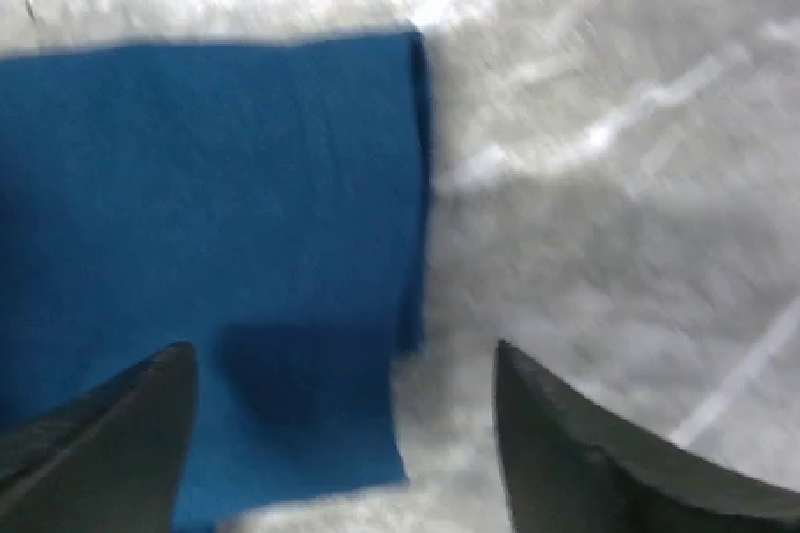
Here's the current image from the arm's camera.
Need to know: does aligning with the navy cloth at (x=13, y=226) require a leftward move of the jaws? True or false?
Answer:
True.
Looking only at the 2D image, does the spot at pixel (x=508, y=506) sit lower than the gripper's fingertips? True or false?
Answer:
True.
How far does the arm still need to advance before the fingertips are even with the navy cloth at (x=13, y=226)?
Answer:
0.043 m more.
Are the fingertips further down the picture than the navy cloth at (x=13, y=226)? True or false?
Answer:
True.
